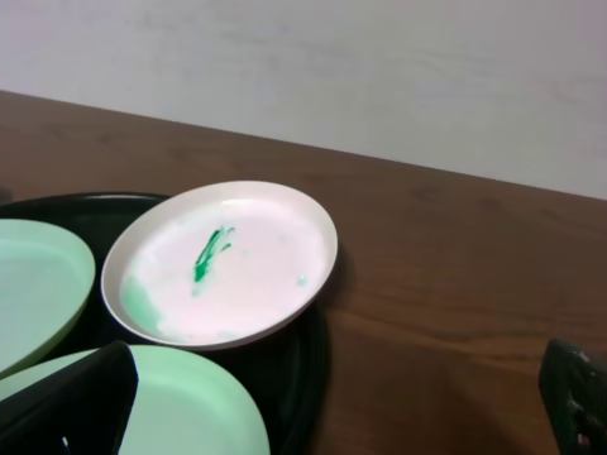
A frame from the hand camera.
<question>Report the depth value at the surface at (363, 273). Answer in a sentence.</question>
<answer>I'd estimate 37.7 cm.</answer>
<question>At what distance from the camera does the surface at (490, 282) appear? Answer in a sentence.</question>
<answer>The depth is 37.7 cm.</answer>
<question>Answer this for the image: the surface at (84, 300) closer to the camera than the surface at (223, 29)? Yes or no?</question>
<answer>Yes.</answer>
<question>i need the depth for the surface at (498, 291)
Answer in a sentence.</question>
<answer>The depth is 36.7 cm.</answer>
<question>What's the as-the-crow-flies distance from the surface at (363, 273) to the surface at (47, 226)? Answer in a sentence.</question>
<answer>They're about 27.8 cm apart.</answer>
<question>Check: the surface at (47, 226) nearer than 21 cm to camera? Yes or no?</question>
<answer>No.</answer>
<question>Straight-line distance, the surface at (84, 300) to the surface at (498, 291)? Answer in a sentence.</question>
<answer>I'd say 34.4 cm.</answer>
